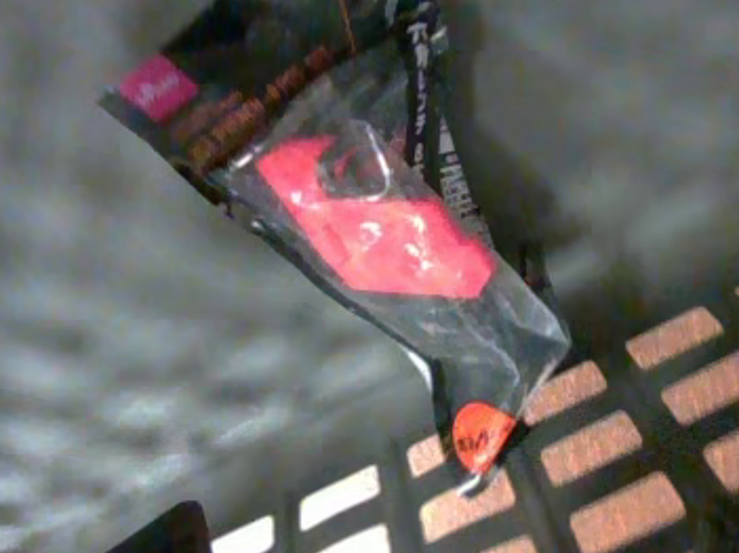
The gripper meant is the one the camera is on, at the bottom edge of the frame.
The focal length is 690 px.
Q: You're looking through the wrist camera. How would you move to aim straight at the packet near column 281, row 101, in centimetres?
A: left 4.2 cm, up 4.2 cm
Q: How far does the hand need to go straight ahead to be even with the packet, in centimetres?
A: 9.7 cm
